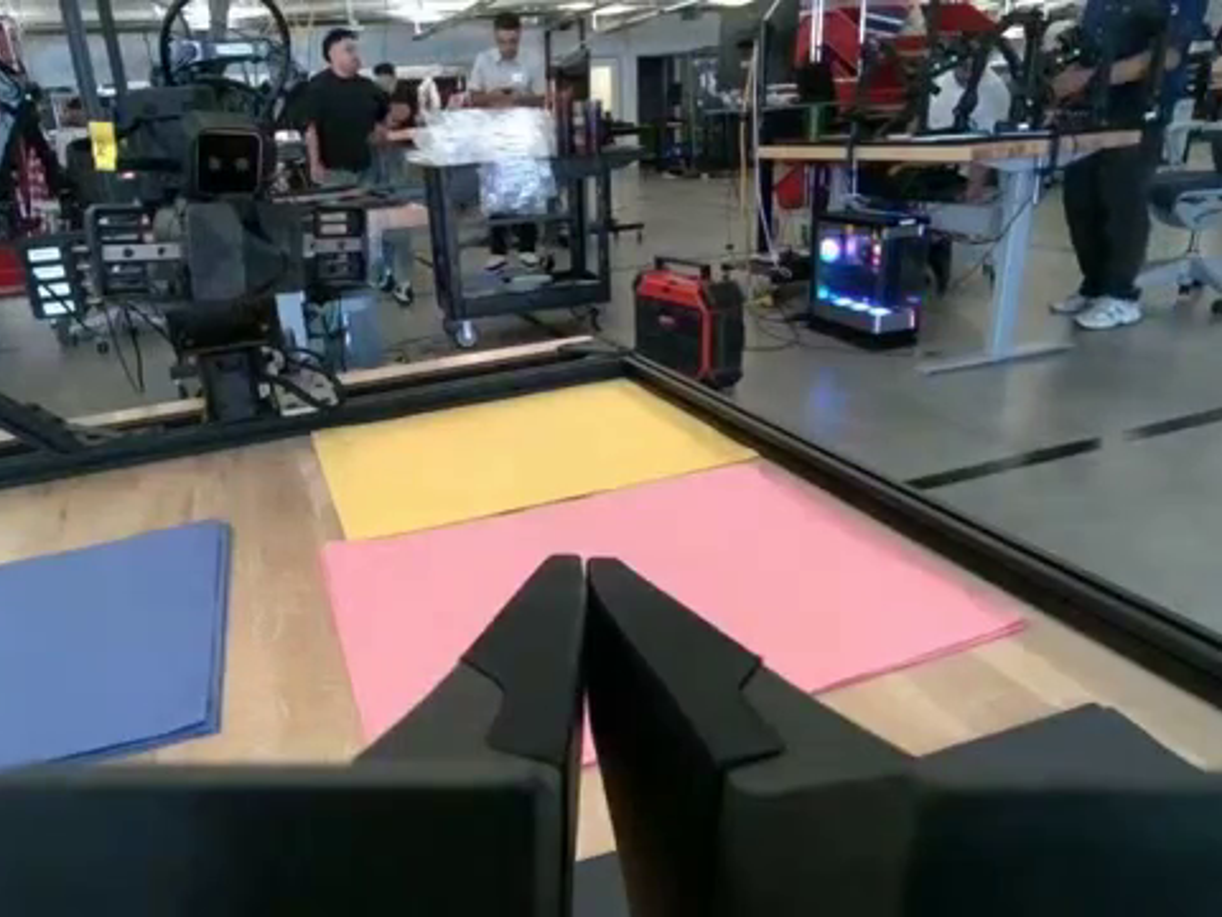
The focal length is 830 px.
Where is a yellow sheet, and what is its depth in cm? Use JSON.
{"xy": [482, 459], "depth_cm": 61.8}
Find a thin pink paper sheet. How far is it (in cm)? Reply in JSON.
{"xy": [810, 584], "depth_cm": 41.4}
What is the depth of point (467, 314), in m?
2.638
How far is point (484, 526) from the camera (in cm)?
51.7
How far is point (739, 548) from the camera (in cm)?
45.6
